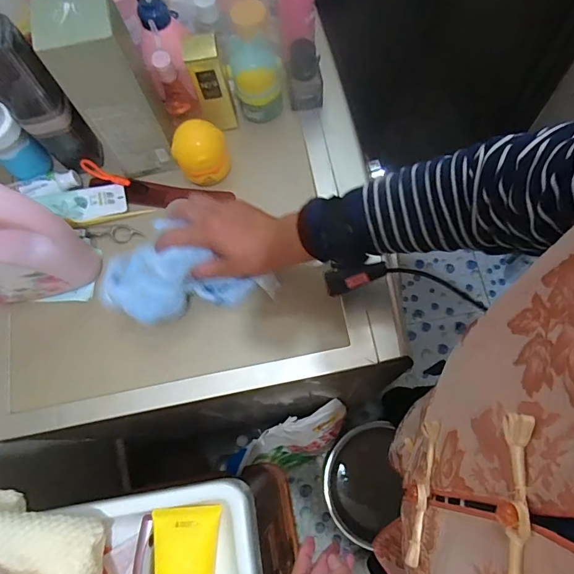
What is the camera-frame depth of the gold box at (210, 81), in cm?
56.4
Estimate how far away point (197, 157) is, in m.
0.538
